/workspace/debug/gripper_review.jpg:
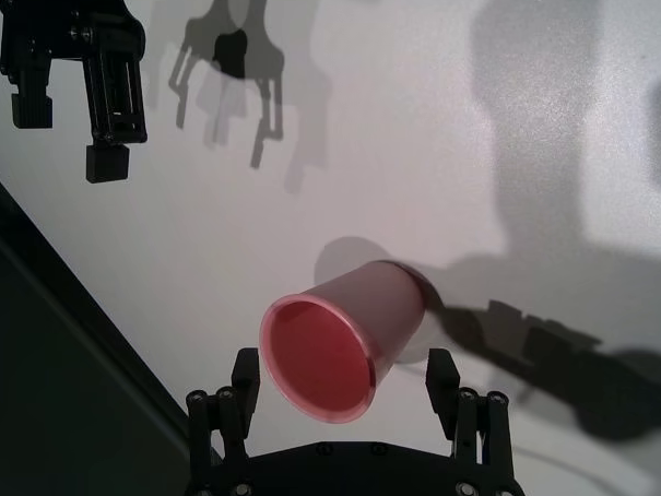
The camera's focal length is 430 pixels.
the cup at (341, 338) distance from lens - 26.6 cm
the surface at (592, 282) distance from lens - 20.7 cm
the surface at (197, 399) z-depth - 14.4 cm
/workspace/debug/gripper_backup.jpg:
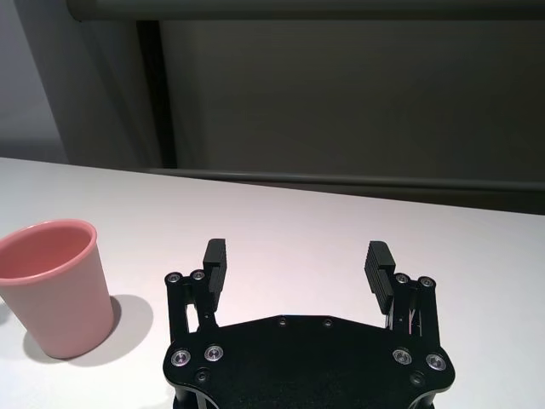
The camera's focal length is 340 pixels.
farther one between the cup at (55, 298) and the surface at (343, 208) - the surface at (343, 208)
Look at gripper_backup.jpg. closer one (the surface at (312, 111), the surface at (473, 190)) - the surface at (473, 190)
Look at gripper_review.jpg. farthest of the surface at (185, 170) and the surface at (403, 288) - the surface at (185, 170)
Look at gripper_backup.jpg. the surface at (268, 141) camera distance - 94.4 cm
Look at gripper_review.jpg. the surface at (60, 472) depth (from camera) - 77.7 cm
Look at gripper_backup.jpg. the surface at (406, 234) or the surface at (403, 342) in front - the surface at (403, 342)
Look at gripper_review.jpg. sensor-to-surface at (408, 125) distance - 23.8 cm
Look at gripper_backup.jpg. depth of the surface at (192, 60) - 85.4 cm
